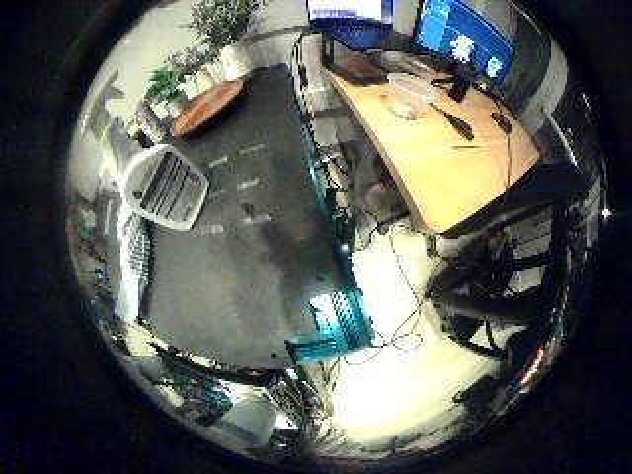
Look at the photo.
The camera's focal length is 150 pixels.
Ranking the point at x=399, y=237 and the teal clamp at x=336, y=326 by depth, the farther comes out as the point at x=399, y=237.
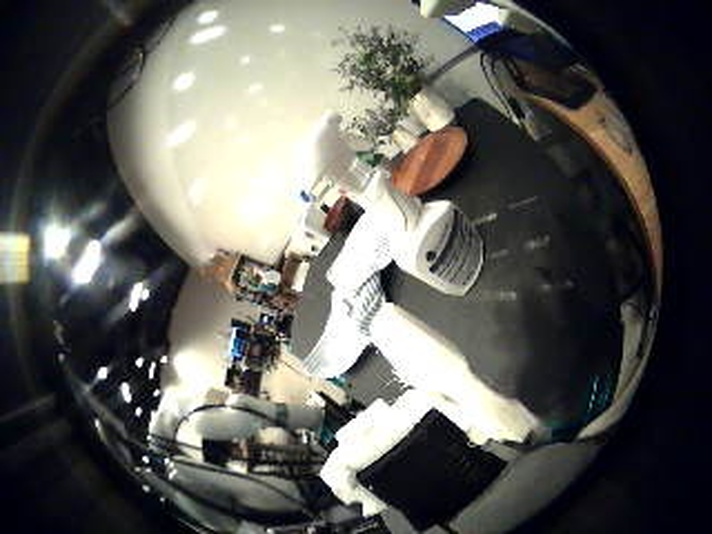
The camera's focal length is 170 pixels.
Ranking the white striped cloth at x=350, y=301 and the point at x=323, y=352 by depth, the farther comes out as the point at x=323, y=352.
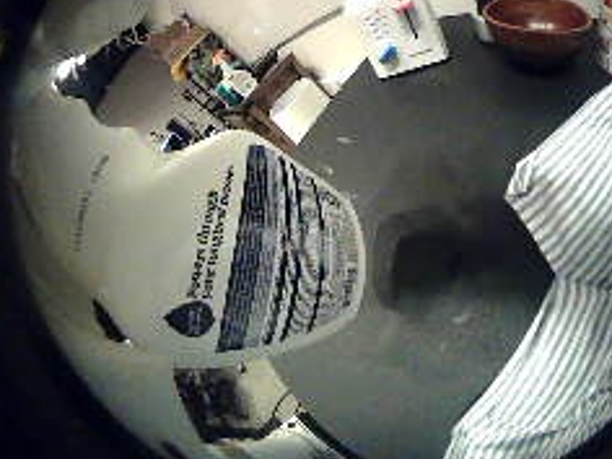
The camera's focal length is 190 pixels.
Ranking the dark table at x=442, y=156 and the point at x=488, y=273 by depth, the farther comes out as the dark table at x=442, y=156.
